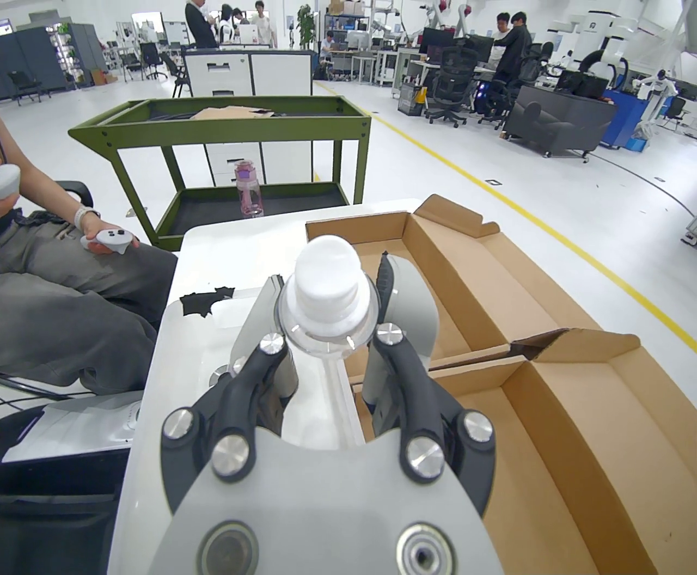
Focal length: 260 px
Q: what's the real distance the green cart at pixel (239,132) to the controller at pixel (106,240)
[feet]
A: 1.3 feet
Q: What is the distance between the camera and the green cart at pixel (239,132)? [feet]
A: 2.0 feet
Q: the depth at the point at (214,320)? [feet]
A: 1.1 feet
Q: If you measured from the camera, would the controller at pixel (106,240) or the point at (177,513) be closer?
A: The point at (177,513)
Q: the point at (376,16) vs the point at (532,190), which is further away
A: The point at (376,16)
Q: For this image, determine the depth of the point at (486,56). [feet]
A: 10.6 feet
